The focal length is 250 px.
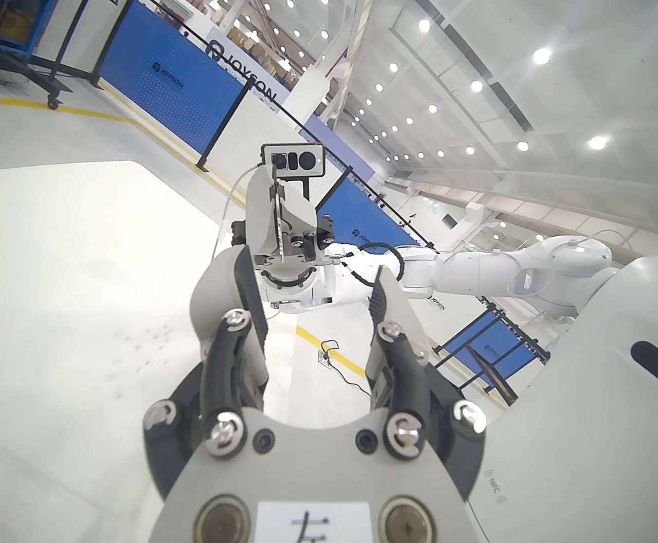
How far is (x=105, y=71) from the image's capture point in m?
2.355

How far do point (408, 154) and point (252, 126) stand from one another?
4.852 m

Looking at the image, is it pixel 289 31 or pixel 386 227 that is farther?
pixel 289 31

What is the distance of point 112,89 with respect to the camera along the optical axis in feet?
8.120

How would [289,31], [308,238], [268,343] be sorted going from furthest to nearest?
[289,31] > [268,343] > [308,238]

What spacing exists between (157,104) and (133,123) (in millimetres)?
338

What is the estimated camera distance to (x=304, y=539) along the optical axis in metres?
0.044

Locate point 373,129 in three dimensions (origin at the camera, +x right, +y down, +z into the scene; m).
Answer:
(1.324, -3.521, 5.979)

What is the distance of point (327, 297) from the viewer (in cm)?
31.5

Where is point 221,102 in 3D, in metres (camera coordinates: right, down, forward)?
(-1.041, -1.796, 2.527)

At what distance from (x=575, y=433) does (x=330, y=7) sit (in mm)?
6304

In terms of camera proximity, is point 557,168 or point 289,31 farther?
point 289,31

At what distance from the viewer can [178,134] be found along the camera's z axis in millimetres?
2674

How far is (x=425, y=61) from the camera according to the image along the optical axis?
391.8 cm

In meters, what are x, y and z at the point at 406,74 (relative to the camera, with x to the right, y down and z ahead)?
(1.648, -3.755, 4.499)

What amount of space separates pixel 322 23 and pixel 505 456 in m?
6.807

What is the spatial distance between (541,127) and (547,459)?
5.035 metres

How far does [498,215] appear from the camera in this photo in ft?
17.479

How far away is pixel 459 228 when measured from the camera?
5.462m

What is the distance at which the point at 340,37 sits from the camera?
419.7 cm

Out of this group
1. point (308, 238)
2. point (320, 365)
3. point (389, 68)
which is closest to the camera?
point (308, 238)

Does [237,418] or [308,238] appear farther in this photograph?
[308,238]

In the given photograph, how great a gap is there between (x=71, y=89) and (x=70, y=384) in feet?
10.679
